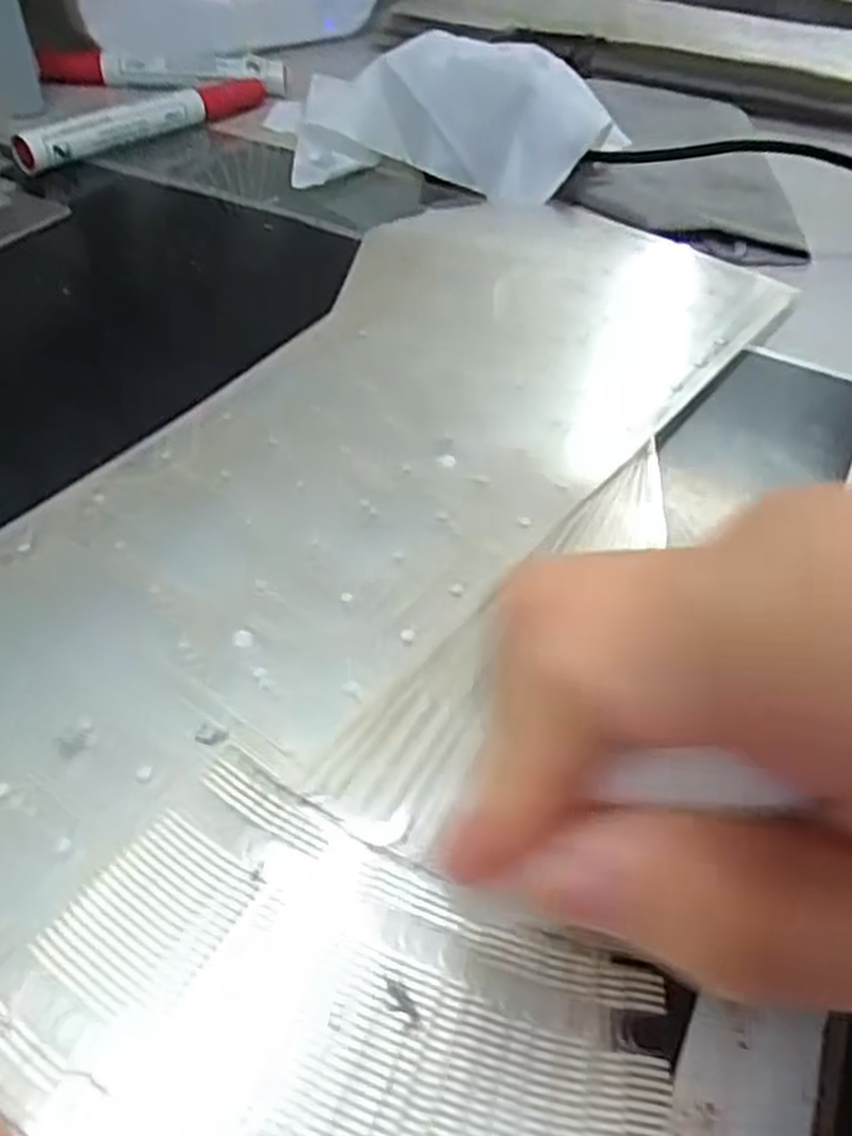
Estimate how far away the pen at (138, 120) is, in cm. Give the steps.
Edges: (14, 157), (262, 83)
Actual size across the line of sight ≈ 12.3 cm
Apparent size = √((262 - 14)² + (157 - 83)²) = 259 px
Focal length ≈ 840 px
Depth = focal length · actual size / apparent size = 840 · 12.3 / 259 = 39.9 cm
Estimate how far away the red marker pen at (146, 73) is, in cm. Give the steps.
Edges: (38, 65), (286, 76)
Actual size across the line of sight ≈ 13.1 cm
Apparent size = √((286 - 38)² + (76 - 65)²) = 248 px
Depth = focal length · actual size / apparent size = 840 · 13.1 / 248 = 44.4 cm
